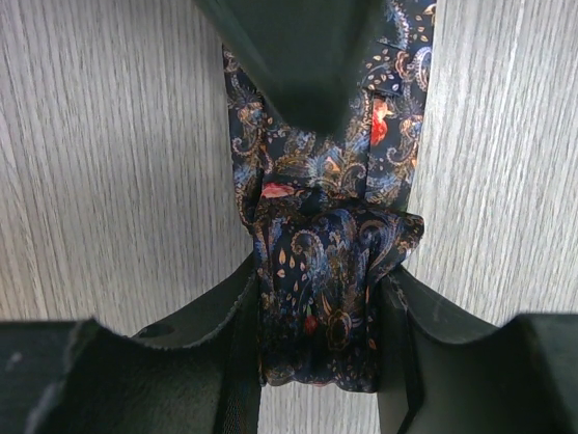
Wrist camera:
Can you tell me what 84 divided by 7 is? 12
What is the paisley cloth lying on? The paisley cloth is lying on a grey surface with a fine streaked grain.
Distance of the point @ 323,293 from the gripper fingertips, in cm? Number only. 4.1
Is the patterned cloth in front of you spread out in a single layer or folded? Folded
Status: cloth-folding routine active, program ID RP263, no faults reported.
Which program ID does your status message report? RP263
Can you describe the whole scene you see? A dark cloth with a colourful paisley pattern lies in a folded strip on a grey, streaked surface. My black gripper fingers are at the bottom, around the near end of the cloth. A blurry dark shape covers part of the view at the top.
